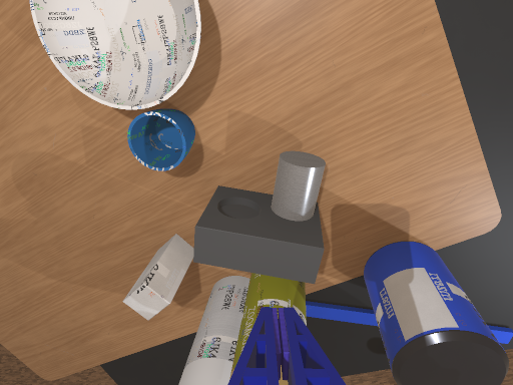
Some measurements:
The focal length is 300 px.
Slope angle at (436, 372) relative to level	0°
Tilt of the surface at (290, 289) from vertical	0°
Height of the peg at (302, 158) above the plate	0.047 m
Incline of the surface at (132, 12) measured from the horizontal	0°
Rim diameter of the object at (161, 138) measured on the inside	0.042 m
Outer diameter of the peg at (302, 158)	0.037 m
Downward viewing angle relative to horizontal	64°
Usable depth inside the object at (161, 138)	0.037 m
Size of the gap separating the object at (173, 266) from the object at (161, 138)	0.086 m
